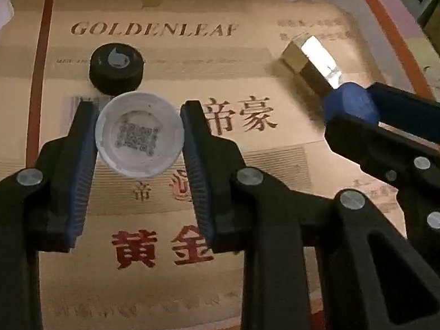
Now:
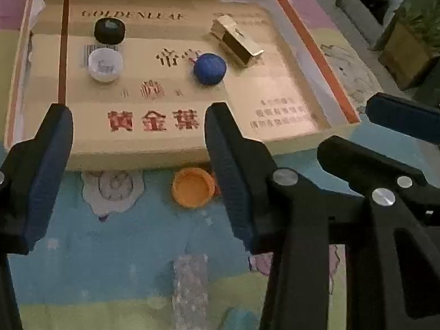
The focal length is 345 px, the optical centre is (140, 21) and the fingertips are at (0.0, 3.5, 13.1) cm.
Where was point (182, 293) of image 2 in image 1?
out of view
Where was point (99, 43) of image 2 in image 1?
[98, 94]
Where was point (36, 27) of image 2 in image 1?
out of view
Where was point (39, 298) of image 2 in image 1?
out of view
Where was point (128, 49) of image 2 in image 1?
[149, 102]
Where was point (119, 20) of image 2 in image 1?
[132, 47]
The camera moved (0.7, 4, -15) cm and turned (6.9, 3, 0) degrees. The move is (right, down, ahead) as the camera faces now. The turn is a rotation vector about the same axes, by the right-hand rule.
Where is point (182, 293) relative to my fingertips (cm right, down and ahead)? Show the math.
Match in image 1: out of view, so can't triangulate
Depth ≈ 15.9 cm
Right of the camera ≈ 2.6 cm
Down from the camera ≈ 16.5 cm
Offset = (right, down, depth) - fingertips = (2.6, 16.5, 15.9) - (0.0, 3.5, 13.1) = (2.6, 13.0, 2.8) cm
If I closed now, would that point be between the fingertips? no
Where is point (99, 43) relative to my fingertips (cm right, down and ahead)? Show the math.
Match in image 1: (98, 94)
Lens distortion: small
With the camera's turn undone = (98, 94) rotated by (-6.9, -3, 0) degrees = (78, 140)
Parallax in y = 140 - 43 = 97 px
Pixels from centre = 140 - 21 = 119 px
Depth = (focal length * move down - pixels from centre * move ahead) / parallax = (345 * 4 - 119 * (-15)) / 97 = (1380 - (-1785)) / 97 = 3165 / 97 = 32.6 cm
Right of the camera = (x - centre x) * depth / focal length = (99 - 140) * 32.6 / 345 = -3.9 cm
Down from the camera = (y - centre y) * depth / focal length = (43 - 21) * 32.6 / 345 = 2.1 cm
Offset = (right, down, depth) - fingertips = (-3.9, 2.1, 32.6) - (0.0, 3.5, 13.1) = (-3.9, -1.4, 19.5) cm
If I closed now, would that point be between the fingertips? no
